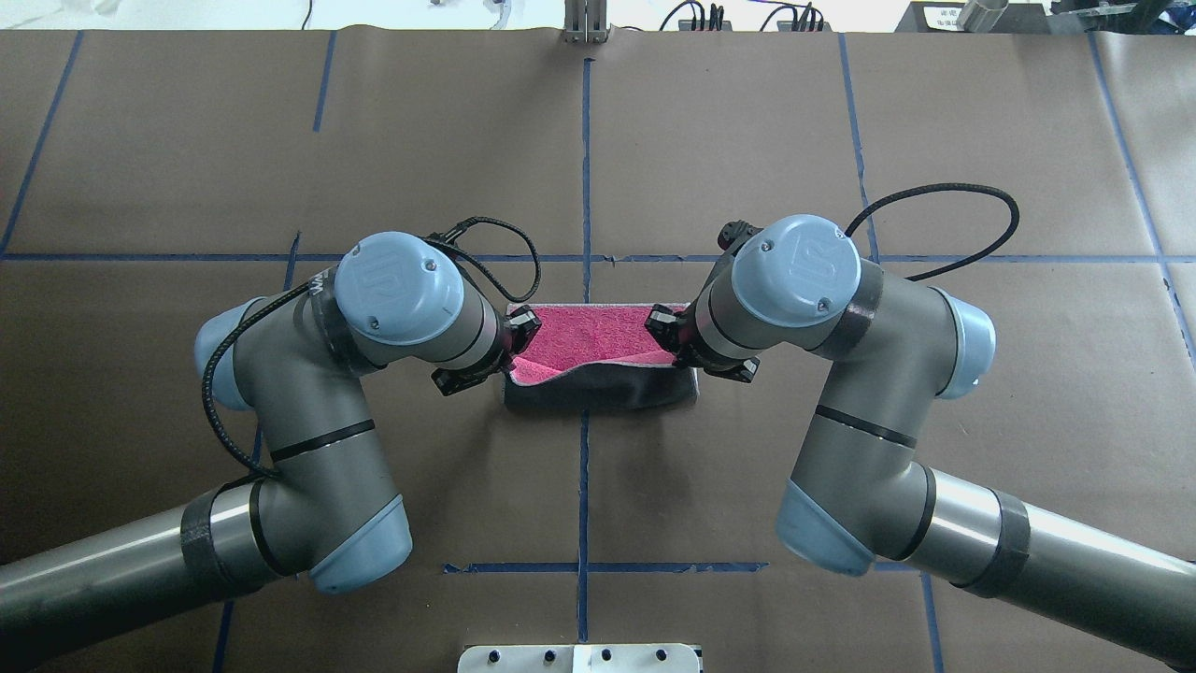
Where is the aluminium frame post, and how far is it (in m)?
(585, 21), 0.992 m
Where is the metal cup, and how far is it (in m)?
(976, 16), 1.079 m
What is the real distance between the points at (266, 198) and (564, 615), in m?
0.698
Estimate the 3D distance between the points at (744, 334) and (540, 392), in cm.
35.5
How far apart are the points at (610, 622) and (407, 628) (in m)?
0.227
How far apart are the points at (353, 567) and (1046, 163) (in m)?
1.049
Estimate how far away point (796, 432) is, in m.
0.818
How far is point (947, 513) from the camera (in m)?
0.459
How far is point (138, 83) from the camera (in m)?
0.991
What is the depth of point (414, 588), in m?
0.744
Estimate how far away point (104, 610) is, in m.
0.440
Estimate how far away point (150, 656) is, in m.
0.713
